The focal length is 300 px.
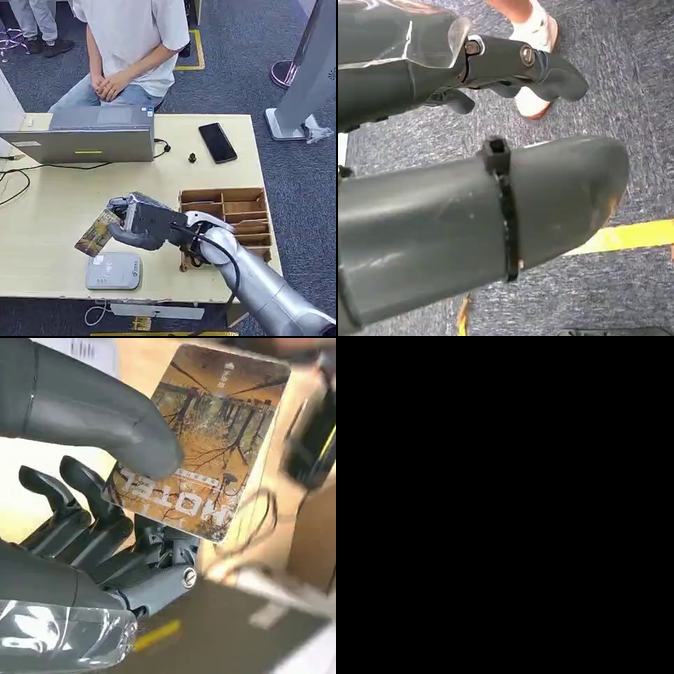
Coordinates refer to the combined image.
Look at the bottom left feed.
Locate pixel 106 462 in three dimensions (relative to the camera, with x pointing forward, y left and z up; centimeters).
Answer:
(35.0, 7.0, 4.9)

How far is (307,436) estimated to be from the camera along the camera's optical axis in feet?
1.794

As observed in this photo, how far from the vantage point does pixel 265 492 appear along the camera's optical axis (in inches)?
21.94

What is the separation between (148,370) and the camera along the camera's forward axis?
1.032 feet

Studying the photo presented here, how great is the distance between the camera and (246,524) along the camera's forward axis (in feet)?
1.857

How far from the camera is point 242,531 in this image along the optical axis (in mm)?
569

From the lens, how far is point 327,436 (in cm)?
54.8

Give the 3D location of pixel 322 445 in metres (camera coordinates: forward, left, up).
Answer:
(0.553, -0.286, 0.112)

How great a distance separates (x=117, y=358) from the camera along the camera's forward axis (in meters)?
0.290

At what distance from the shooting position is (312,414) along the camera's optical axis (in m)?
0.533

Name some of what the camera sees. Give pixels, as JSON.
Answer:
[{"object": "card", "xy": [209, 436]}]
